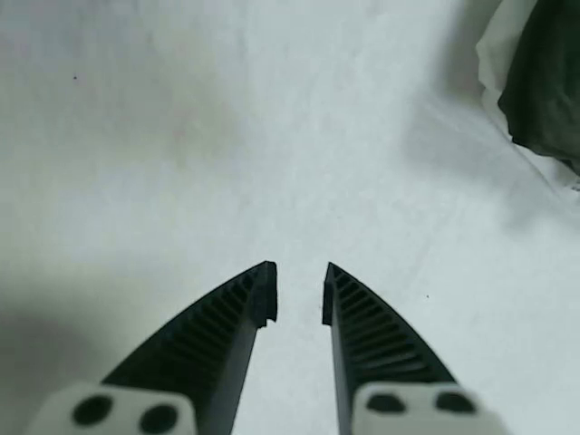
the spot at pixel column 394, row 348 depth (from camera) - 93 mm
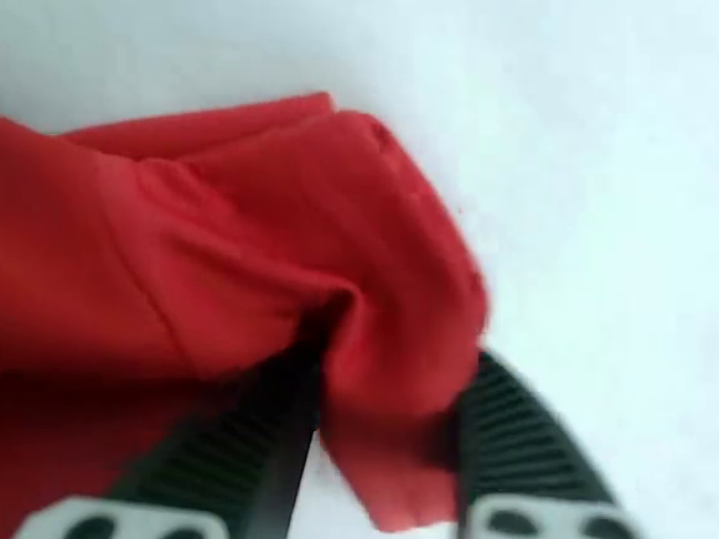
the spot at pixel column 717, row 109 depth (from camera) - 101 mm
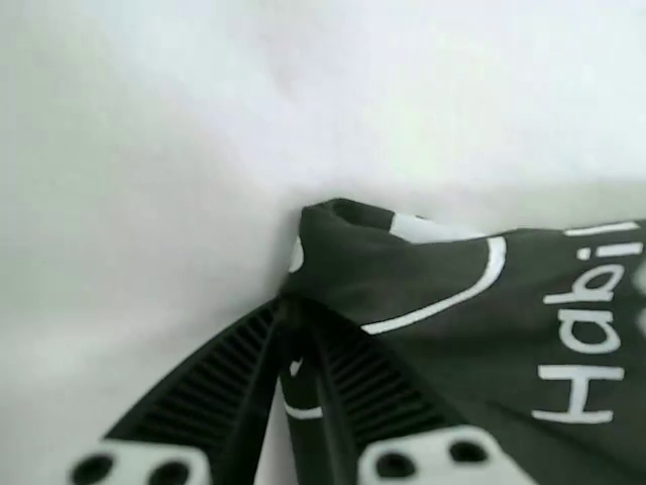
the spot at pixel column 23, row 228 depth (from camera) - 118 mm
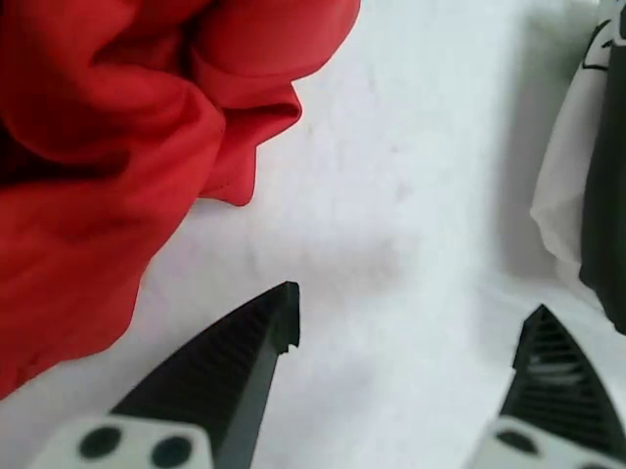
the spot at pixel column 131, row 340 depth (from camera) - 144 mm
